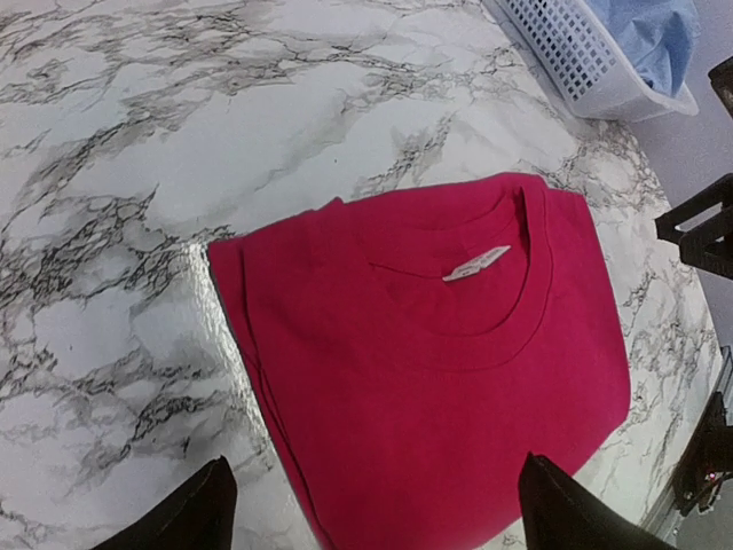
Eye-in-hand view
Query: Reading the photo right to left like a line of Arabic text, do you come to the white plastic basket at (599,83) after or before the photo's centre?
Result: Before.
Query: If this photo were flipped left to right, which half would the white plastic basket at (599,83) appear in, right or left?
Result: Left.
